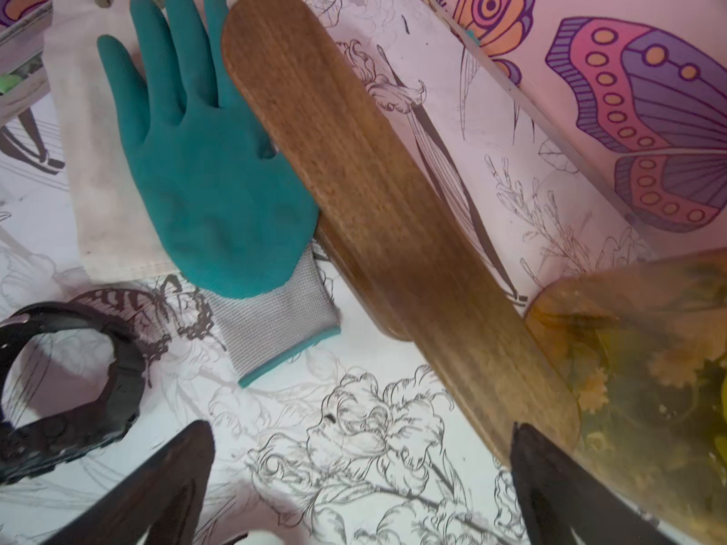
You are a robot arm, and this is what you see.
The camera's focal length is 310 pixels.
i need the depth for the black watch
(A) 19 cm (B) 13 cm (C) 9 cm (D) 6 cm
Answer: (B) 13 cm
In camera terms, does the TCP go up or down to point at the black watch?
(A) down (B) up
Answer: (A) down
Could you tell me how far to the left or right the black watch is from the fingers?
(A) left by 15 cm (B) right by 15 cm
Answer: (A) left by 15 cm
